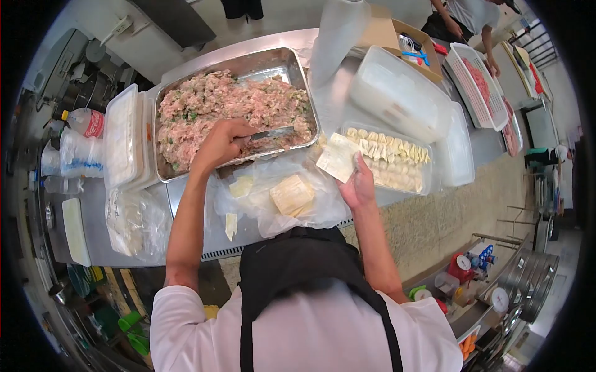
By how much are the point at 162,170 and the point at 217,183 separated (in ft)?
0.631

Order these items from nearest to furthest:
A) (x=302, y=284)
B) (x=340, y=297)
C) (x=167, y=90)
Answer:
1. (x=340, y=297)
2. (x=302, y=284)
3. (x=167, y=90)

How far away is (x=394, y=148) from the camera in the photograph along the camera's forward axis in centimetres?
50.3

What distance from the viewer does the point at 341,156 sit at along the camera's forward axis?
15.90 inches

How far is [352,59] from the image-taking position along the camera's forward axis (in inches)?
21.92

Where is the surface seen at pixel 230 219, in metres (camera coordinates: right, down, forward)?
(-0.192, 0.098, 0.519)

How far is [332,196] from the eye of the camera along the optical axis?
0.490 m

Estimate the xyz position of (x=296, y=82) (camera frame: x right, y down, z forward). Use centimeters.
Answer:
(-0.4, -30.3, 50.1)

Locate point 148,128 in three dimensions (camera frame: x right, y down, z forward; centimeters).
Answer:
(-48.1, -18.5, 45.4)

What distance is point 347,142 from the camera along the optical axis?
396mm

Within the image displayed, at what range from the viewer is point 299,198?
0.483 m

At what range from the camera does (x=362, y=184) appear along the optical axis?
0.368m

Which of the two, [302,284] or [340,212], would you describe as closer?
[302,284]

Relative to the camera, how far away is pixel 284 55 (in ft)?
1.555

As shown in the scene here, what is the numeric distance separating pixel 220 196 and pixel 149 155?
28.1 cm

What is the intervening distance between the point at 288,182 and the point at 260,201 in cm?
9.4

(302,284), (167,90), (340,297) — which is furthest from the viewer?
(167,90)

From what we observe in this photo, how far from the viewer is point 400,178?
20.16 inches

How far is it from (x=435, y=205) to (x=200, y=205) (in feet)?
6.408

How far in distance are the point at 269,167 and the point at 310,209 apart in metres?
0.160

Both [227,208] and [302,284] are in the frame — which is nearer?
[302,284]

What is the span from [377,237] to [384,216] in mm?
1249

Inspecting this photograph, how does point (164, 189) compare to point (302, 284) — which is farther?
point (164, 189)
